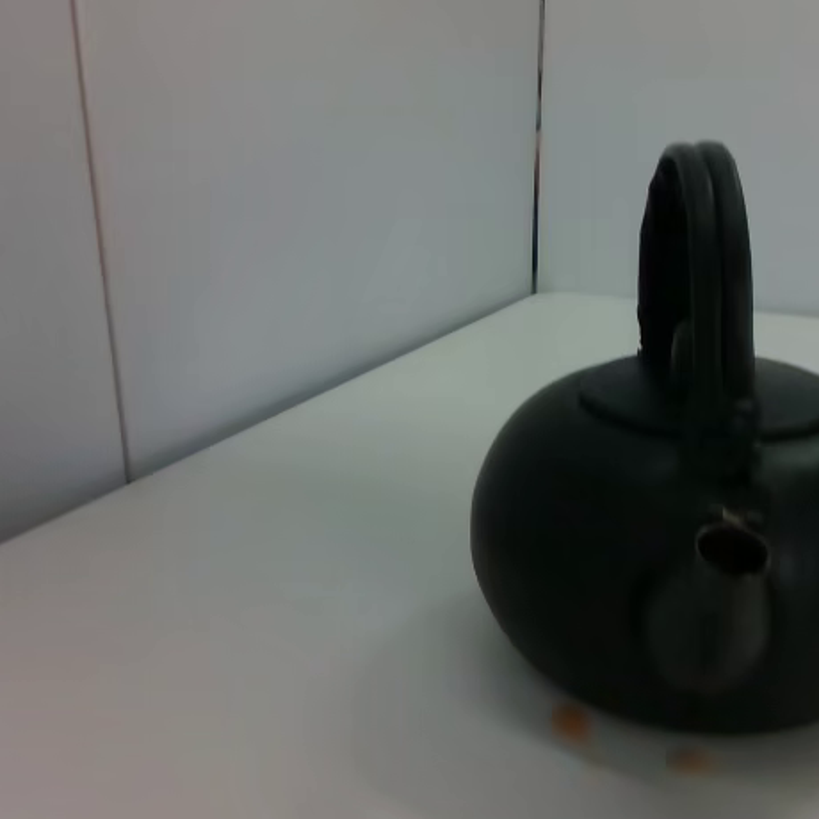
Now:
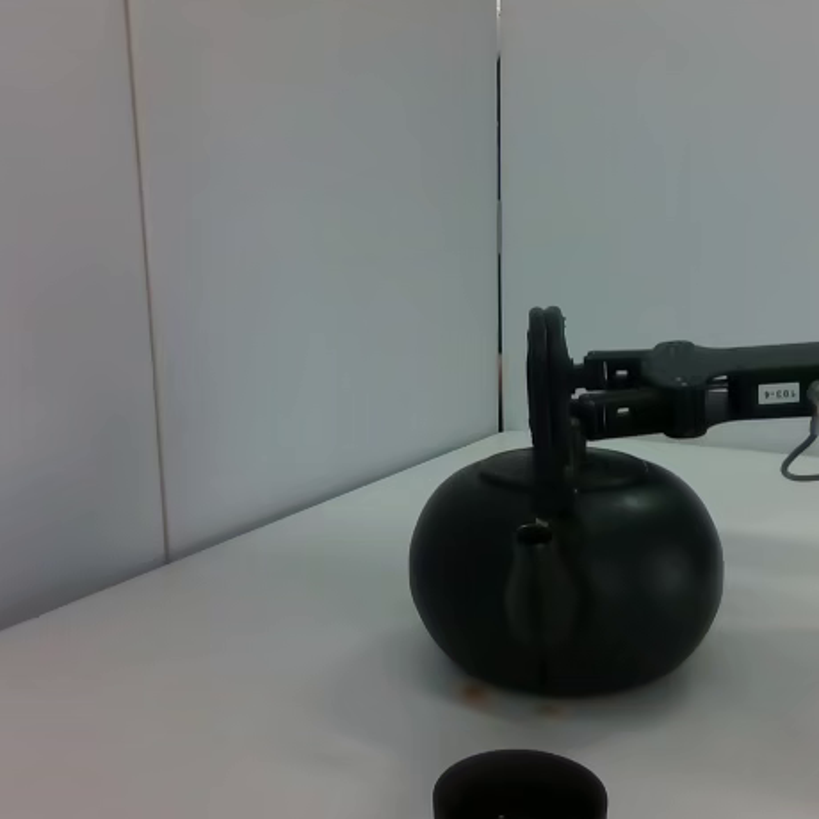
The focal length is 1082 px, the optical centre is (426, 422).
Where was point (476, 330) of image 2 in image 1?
[509, 168]
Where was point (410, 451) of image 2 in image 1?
[430, 322]
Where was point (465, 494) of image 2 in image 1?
[563, 431]
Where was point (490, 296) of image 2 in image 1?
[527, 125]
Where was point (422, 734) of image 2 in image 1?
[507, 800]
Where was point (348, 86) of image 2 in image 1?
out of view
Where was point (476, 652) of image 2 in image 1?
[581, 670]
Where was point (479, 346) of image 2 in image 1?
[512, 188]
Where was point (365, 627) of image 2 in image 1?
[401, 594]
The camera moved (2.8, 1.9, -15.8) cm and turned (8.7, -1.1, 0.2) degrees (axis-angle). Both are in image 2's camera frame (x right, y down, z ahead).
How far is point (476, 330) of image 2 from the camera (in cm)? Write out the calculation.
Same point in image 1: (509, 168)
Lens distortion: small
Corrected for the turn = (509, 168) rotated by (-8.7, 1.1, -0.2) degrees = (527, 336)
Disparity in x = 527 − 476 = 51 px
Pixels from centre = 527 − 426 = 101 px
Depth = (focal length × move right − pixels from centre × move ahead) / disparity = (1082 × 2.8 − 101 × (-15.8)) / 51 = (3029.6 − (-1595.8)) / 51 = 4625.4 / 51 = 90.7 cm
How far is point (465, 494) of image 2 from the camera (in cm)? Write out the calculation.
Same point in image 1: (563, 431)
Lens distortion: small
Corrected for the turn = (563, 431) rotated by (-8.7, 1.1, -0.2) degrees = (586, 597)
Disparity in x = 586 − 465 = 121 px
Pixels from centre = 586 − 426 = 160 px
Depth = (focal length × move right − pixels from centre × move ahead) / disparity = (1082 × 2.8 − 160 × (-15.8)) / 121 = (3029.6 − (-2528)) / 121 = 5557.6 / 121 = 45.9 cm
